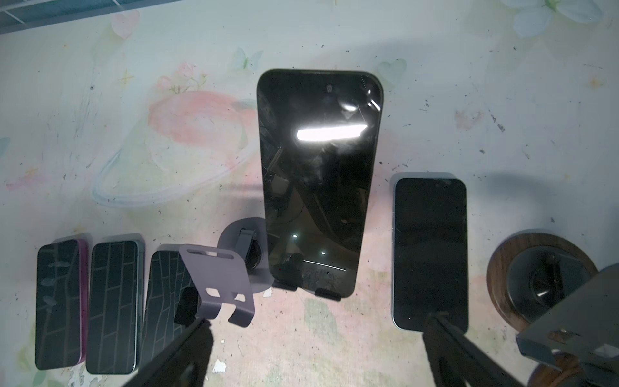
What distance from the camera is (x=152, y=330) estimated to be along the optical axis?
26.2cm

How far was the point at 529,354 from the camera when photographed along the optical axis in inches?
6.81

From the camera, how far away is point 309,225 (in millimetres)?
154

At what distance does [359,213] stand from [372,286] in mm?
129

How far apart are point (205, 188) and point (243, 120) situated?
9.8cm

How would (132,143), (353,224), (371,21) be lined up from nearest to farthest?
(353,224) < (371,21) < (132,143)

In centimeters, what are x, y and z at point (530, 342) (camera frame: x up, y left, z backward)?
(-10.8, -17.8, -17.8)

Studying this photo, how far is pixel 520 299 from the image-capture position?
0.206m

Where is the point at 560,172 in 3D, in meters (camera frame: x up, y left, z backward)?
(0.030, -0.254, -0.226)

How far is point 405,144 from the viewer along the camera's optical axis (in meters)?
0.253

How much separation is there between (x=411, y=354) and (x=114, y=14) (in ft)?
2.040

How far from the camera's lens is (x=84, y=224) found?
30.7cm

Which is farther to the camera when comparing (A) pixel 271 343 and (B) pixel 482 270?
(A) pixel 271 343

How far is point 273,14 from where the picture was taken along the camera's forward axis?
1.023 feet

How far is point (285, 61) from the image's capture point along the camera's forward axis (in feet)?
0.975

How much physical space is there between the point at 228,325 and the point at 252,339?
1.29 inches

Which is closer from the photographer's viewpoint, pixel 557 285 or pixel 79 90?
pixel 557 285

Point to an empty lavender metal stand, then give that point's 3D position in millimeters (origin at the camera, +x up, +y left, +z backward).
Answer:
[214, 284], at (-74, 95, -207)

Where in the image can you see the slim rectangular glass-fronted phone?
(318,181)
